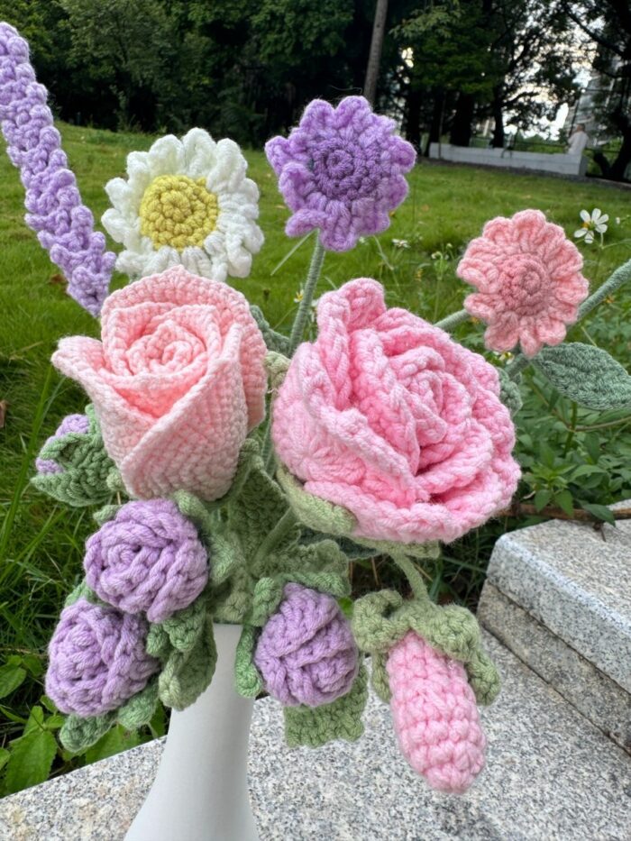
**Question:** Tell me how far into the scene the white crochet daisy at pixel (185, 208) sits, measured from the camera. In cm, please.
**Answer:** 39.9

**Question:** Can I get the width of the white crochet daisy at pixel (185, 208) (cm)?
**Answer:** 6.2

